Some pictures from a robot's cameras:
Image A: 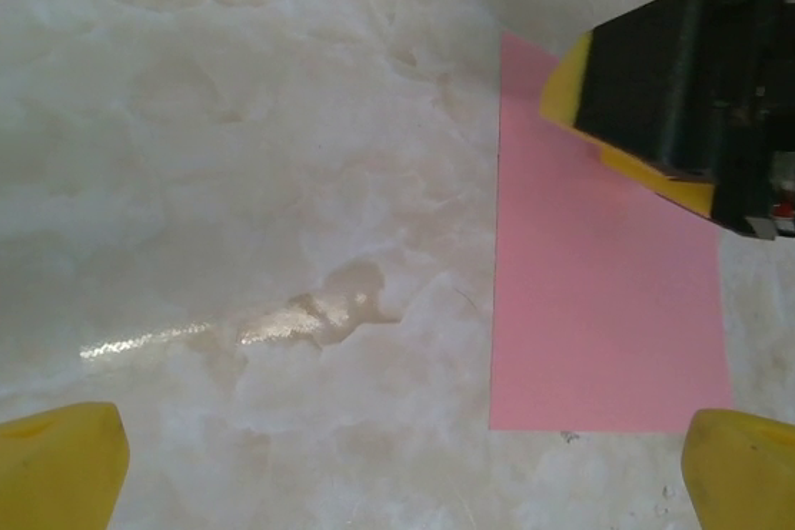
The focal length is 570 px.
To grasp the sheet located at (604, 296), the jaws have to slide right.
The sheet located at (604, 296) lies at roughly 28.7cm from the camera.
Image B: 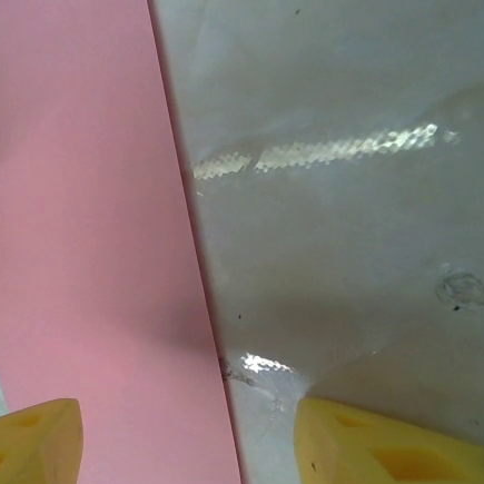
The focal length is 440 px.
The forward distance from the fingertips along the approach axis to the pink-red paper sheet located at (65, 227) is 4.5cm.
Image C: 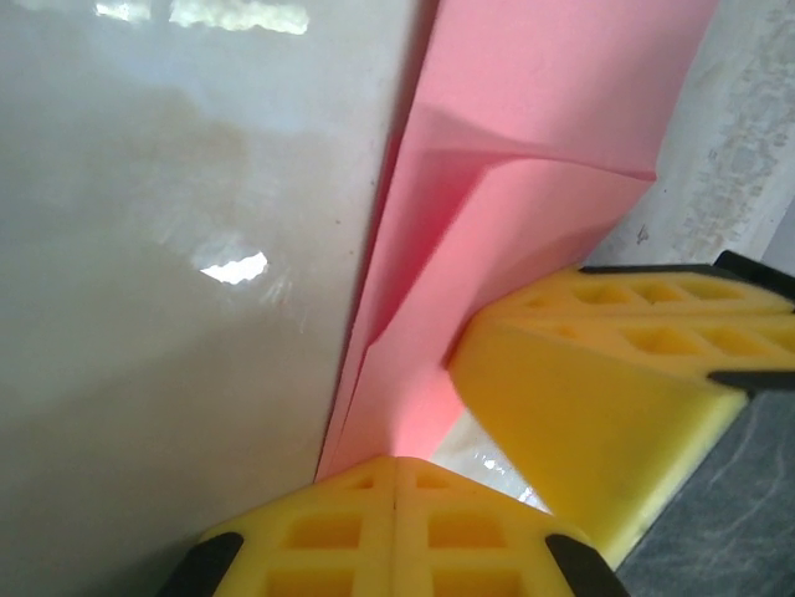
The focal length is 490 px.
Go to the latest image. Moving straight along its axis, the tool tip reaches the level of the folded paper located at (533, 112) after 1.2cm.
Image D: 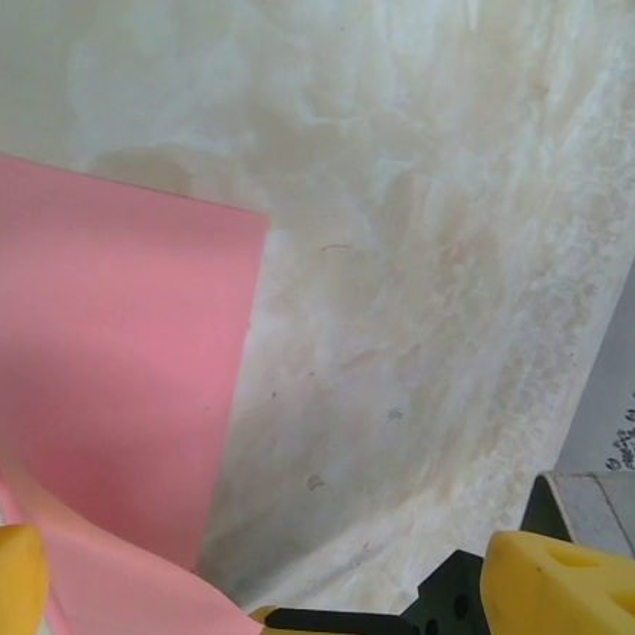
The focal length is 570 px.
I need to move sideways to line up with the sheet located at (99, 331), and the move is 3.3cm left.
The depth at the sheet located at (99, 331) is 11.2cm.
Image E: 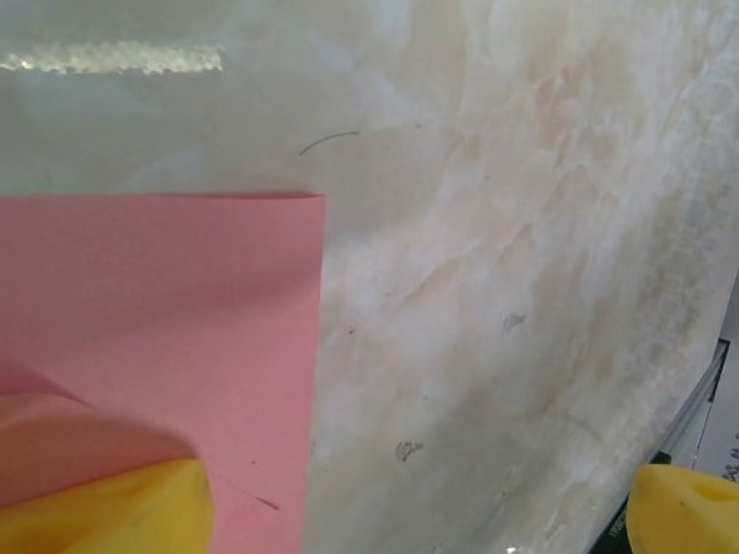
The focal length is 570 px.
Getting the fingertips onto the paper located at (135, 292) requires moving 4.0cm left, 3.6cm up and 0.1cm forward.
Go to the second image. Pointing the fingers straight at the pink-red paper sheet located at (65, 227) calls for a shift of 3.5cm left and 2.6cm up.
